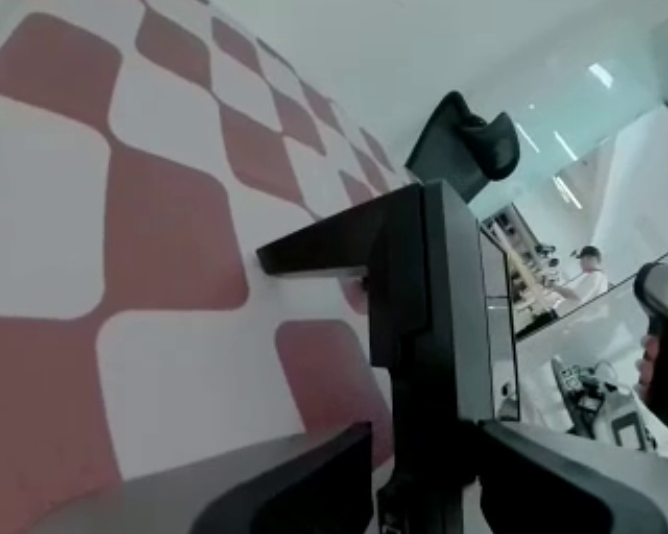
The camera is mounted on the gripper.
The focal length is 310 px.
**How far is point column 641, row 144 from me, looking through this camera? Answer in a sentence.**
Its depth is about 1.379m.

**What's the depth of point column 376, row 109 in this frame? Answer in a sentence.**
It's 1.114m away.

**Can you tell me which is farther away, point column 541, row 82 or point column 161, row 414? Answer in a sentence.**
Point column 541, row 82, it's more distant.

